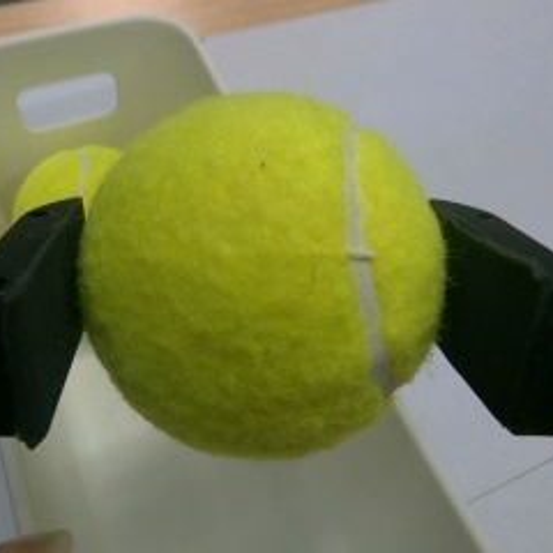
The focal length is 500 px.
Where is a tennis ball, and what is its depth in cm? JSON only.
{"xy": [263, 254], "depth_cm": 6.2}
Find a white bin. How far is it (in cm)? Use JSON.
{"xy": [111, 482], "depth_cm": 19.7}
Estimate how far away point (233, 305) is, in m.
0.06
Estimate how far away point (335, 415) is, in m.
0.07
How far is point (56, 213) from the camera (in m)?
0.10
